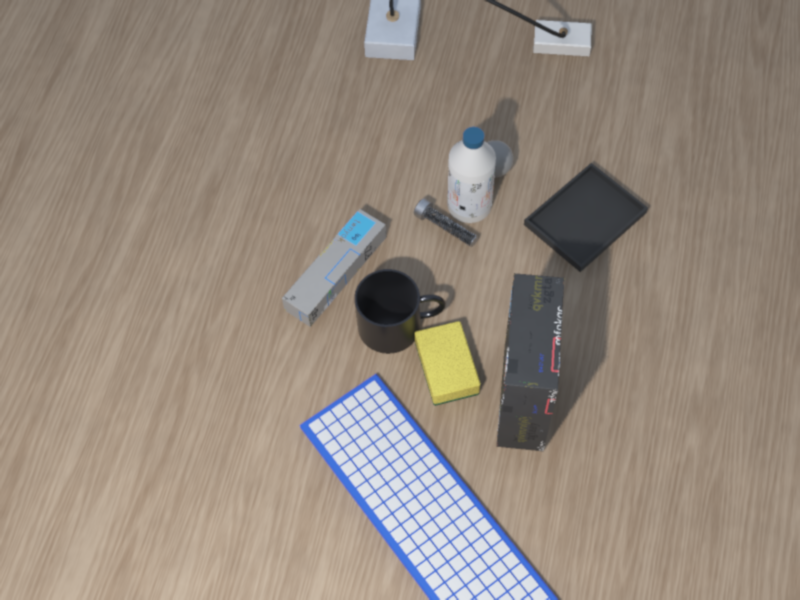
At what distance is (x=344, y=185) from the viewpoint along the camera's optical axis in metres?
1.82

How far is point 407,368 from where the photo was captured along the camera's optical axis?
167.3cm

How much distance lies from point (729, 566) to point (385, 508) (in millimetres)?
452

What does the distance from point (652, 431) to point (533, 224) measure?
35.9 centimetres

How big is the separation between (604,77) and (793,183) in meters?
0.34

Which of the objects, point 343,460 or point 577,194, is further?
point 577,194

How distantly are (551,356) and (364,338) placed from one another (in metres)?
0.33

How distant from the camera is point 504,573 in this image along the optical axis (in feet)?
4.97

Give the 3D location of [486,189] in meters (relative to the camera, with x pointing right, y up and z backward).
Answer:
(0.126, 0.161, -1.719)

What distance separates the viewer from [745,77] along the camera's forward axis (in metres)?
1.91

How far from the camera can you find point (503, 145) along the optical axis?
1787 millimetres

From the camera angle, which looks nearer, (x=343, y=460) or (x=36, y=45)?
(x=343, y=460)

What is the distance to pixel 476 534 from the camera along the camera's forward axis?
5.047 ft

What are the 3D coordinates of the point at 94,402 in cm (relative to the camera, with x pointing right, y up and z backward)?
(-42.9, -14.4, -165.8)

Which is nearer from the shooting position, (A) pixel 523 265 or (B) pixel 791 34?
(A) pixel 523 265

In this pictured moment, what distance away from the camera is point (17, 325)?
5.638ft

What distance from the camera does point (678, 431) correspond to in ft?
5.31
